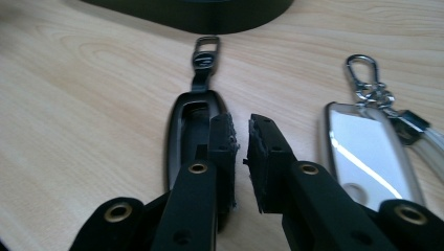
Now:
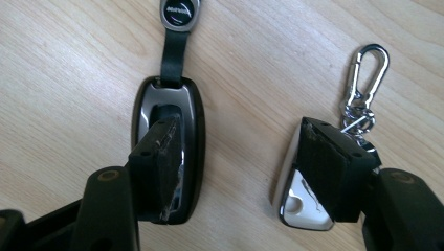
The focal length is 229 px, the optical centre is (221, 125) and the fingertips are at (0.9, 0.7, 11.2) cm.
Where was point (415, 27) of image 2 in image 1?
[383, 44]
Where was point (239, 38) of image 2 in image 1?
[249, 72]
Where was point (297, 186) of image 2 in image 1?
[347, 166]
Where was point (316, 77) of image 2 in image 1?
[322, 84]
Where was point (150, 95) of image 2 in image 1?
[182, 101]
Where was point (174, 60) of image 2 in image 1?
[201, 83]
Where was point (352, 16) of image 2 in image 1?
[329, 47]
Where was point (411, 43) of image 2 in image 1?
[387, 52]
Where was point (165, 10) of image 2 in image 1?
[194, 61]
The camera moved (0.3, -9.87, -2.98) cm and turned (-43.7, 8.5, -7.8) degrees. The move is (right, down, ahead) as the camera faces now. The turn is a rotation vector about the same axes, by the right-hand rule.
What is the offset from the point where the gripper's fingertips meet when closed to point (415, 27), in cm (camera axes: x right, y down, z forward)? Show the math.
Same point in image 1: (383, 44)
Lens distortion: small
Without the rotation = (383, 44) rotated by (43.7, -8.5, 7.8) degrees = (476, -217)
Parallax in y = -217 - 27 = -244 px
Pixels from centre = -217 - 125 = -342 px
Depth = (focal length × move down - pixels from centre × move ahead) / parallax = (229 × (-9.87) - (-342) × (-2.98)) / (-244) = (-2260.23 - 1019.16) / (-244) = -3279.39 / (-244) = 13.4 cm
Right of the camera ≈ 11.5 cm
Down from the camera ≈ -5.8 cm
From the fingertips = (right, down, depth) - fingertips = (11.5, -5.8, 13.4) - (0.9, 0.7, 11.2) = (10.6, -6.5, 2.2) cm
Between the fingers? no
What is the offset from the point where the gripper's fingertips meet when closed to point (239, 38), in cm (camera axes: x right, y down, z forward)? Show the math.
Same point in image 1: (249, 72)
Lens distortion: small
Without the rotation = (249, 72) rotated by (43.7, -8.5, 7.8) degrees = (251, -212)
Parallax in y = -212 - 38 = -250 px
Pixels from centre = -212 - 125 = -337 px
Depth = (focal length × move down - pixels from centre × move ahead) / parallax = (229 × (-9.87) - (-337) × (-2.98)) / (-250) = (-2260.23 - 1004.26) / (-250) = -3264.49 / (-250) = 13.1 cm
Right of the camera = (x - centre x) × depth / focal length = (239 - 221) × 13.1 / 229 = 1.0 cm
Down from the camera = (y - centre y) × depth / focal length = (38 - 125) × 13.1 / 229 = -5.0 cm
From the fingertips = (right, down, depth) - fingertips = (1.0, -5.0, 13.1) - (0.9, 0.7, 11.2) = (0.1, -5.7, 1.9) cm
Between the fingers? no
